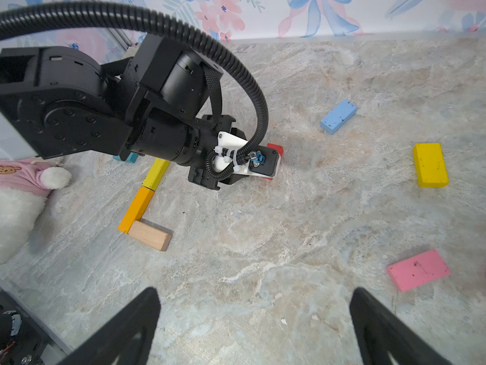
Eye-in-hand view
The remaining forward travel before the fingers are even with the pink wooden block near x=417, y=270 is 12.2 centimetres.
The lateral correction needed for the loose yellow block near x=430, y=164 is to the right.
The axial distance from the jaws to the loose yellow block near x=430, y=164 is 21.6 centimetres.
